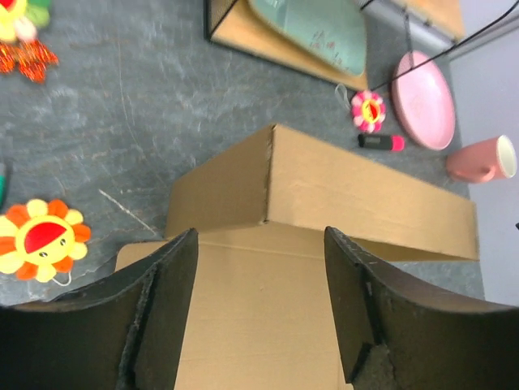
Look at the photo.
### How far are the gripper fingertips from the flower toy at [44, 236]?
19.8 cm

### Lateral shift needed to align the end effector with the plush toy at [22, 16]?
left 20.1 cm

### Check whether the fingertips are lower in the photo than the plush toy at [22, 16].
yes

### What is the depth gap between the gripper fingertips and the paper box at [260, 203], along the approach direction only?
3.2 cm

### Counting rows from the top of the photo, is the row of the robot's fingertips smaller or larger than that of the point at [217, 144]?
larger

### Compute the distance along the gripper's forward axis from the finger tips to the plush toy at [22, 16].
20.4 cm

